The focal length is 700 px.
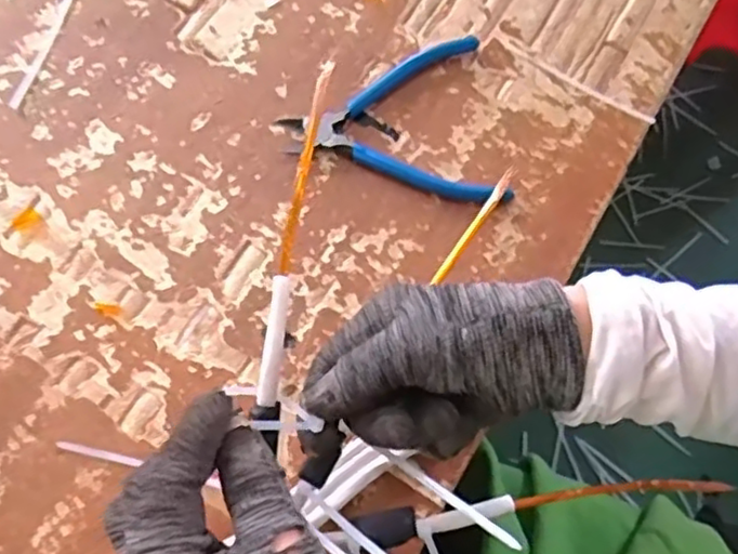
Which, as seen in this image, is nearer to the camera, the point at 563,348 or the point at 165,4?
the point at 563,348

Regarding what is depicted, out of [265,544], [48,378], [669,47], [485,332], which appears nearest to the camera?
[265,544]

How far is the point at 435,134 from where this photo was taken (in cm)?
46.4

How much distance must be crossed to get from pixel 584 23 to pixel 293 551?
0.408m

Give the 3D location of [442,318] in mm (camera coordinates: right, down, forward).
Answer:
(31, 18, 299)

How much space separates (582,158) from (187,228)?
0.258m

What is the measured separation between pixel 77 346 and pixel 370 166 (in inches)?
8.18

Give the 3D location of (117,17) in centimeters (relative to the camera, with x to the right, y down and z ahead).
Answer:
(-17.3, -17.8, 48.4)

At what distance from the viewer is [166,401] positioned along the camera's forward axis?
40.1 centimetres

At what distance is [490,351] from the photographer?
0.296m

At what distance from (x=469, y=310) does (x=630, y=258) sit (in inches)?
41.12

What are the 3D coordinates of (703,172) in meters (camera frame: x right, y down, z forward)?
(0.619, -0.193, 1.299)

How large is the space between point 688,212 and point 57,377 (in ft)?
3.761

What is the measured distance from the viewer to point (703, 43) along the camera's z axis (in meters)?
1.297

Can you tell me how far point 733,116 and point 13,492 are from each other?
4.583 ft

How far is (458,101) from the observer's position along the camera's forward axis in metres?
0.472

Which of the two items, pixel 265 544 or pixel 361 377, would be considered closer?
pixel 265 544

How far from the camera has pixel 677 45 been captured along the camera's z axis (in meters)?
0.489

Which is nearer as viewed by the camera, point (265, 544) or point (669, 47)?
point (265, 544)

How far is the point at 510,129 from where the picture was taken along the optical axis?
46.4 centimetres

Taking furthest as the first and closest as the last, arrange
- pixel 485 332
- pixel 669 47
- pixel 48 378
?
pixel 669 47 → pixel 48 378 → pixel 485 332

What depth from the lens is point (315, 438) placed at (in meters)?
0.316

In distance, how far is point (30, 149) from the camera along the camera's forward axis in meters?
0.451
